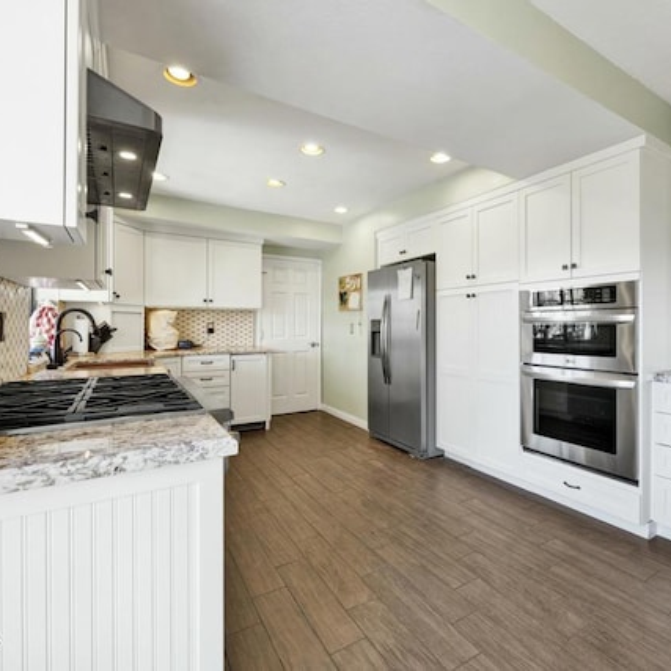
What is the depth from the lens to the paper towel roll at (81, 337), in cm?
367.0
